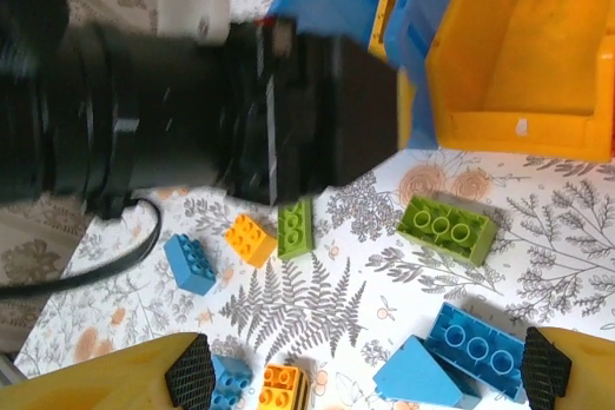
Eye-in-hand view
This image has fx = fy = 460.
Hey, is the yellow container at (x=521, y=59) within 20 centimetres of your fingertips right now?
Answer:
no
Approach-axis distance from fingertips to the green lego at (x=458, y=232), please. Use centimetres. Number only.
Answer:
20.2
Along the gripper's pointing direction, would the blue brick at (x=189, y=264) lie beyond a 40 centimetres advance?
Answer:
no
What move do the gripper fingers need, in their own frame, to reach the blue lego at (x=488, y=354), in centimetres?
Answer:
right by 7.4, down by 13.6 and forward by 12.9
